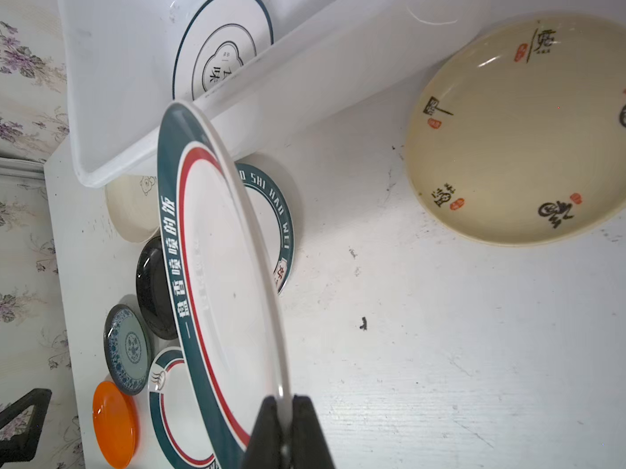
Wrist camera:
The estimated distance from the point at [156, 272] to the orange plate seen at [115, 424] is 31.6 centimetres.
The distance between the camera and the point at [156, 272] comes out to 46.2 centimetres.
The pale yellow plate seen at [538, 129] lies at roughly 24.0 centimetres from the camera.
The distance between the lens and the teal-patterned plate seen at [128, 348] is 51.4 centimetres.
Straight-line distance, the teal-patterned plate seen at [128, 348] to the point at [35, 32]: 53.7 centimetres.
